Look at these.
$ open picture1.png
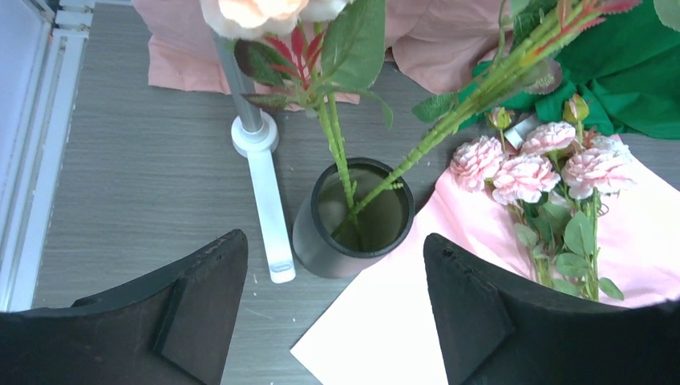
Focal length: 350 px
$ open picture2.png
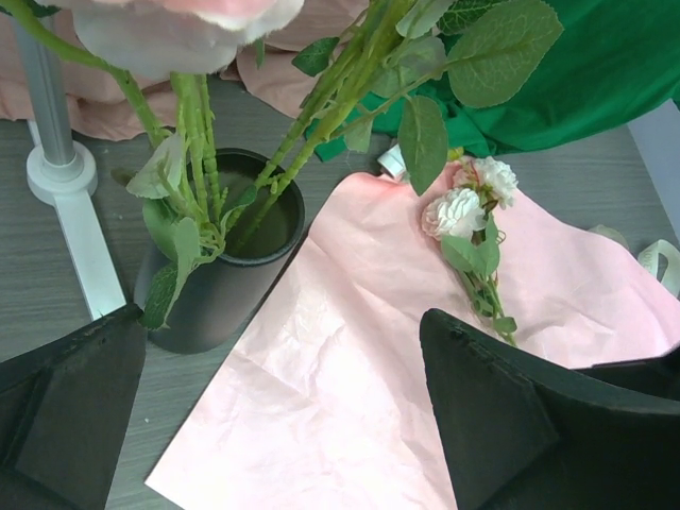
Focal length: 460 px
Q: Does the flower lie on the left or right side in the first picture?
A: right
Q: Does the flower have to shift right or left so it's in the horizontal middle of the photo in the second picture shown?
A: left
